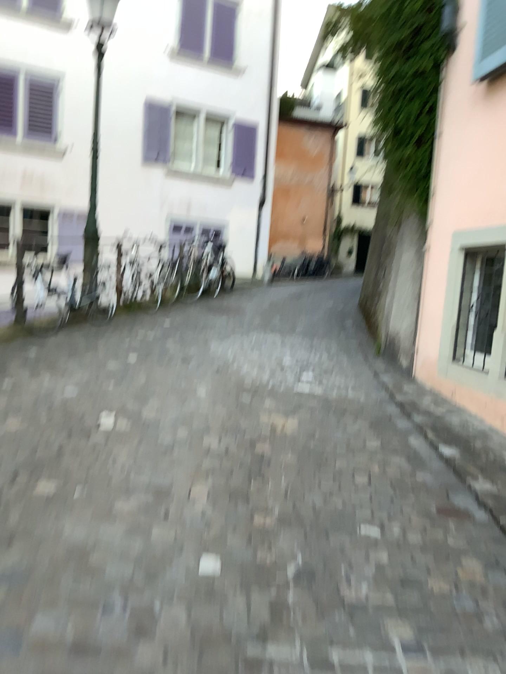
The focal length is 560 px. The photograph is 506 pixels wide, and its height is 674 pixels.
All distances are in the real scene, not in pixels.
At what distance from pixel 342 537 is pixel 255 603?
2.07 feet

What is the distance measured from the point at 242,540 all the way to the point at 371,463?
1183 millimetres

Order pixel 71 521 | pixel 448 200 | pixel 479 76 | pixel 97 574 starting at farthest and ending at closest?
pixel 448 200, pixel 479 76, pixel 71 521, pixel 97 574

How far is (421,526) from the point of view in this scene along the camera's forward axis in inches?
102

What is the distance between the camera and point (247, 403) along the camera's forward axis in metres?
4.09

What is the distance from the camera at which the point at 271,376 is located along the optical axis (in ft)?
15.8

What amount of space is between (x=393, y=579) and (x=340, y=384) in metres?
2.67

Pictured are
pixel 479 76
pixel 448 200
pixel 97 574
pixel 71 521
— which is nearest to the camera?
pixel 97 574

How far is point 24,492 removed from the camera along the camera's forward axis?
2.48 meters

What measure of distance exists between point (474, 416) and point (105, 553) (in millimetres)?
2992

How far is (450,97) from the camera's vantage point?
4609 mm

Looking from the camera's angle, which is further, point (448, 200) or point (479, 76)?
point (448, 200)

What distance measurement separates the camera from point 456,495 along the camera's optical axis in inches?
116

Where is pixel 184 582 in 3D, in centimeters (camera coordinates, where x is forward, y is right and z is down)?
(201, -24, 90)

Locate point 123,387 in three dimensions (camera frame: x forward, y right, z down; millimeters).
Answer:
(4141, -942, 423)

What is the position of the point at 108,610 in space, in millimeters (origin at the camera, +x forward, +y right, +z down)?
(1817, -464, 908)

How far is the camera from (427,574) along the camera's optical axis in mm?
2234

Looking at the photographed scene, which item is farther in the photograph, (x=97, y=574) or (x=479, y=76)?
(x=479, y=76)

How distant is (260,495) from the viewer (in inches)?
108

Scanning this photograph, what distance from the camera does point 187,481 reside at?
2.79 m

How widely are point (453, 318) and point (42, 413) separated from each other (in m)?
3.26

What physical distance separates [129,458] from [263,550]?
1008mm
